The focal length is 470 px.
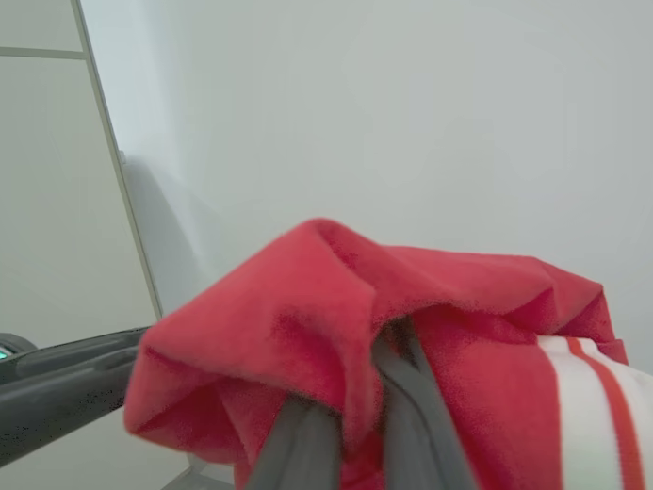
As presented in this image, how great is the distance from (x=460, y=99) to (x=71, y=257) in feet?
1.95

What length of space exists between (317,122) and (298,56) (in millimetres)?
113

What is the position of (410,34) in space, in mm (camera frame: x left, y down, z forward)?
(-119, -300, 653)

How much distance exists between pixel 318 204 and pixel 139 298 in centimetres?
33.7

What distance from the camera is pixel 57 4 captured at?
639mm

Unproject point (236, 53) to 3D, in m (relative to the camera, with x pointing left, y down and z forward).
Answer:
(0.166, -0.352, 0.873)

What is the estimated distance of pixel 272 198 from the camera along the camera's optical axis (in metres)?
0.92

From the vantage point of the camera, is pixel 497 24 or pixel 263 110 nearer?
pixel 497 24

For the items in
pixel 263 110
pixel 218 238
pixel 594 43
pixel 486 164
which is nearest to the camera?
pixel 594 43

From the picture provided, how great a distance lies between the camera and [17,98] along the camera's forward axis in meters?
0.62

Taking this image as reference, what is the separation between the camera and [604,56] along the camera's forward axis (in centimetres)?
50.5

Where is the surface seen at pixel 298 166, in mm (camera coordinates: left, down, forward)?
(52, -144, 852)

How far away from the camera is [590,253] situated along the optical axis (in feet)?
1.84

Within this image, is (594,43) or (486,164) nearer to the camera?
(594,43)

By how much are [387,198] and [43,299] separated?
520 mm

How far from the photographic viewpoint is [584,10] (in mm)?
507

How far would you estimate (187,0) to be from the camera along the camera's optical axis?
913 millimetres

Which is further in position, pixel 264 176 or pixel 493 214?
pixel 264 176

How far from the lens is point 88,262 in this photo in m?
0.70

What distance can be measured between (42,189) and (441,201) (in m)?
0.55

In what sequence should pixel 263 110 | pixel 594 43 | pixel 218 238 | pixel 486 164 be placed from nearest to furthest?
pixel 594 43
pixel 486 164
pixel 263 110
pixel 218 238

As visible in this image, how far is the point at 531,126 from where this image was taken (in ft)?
1.89
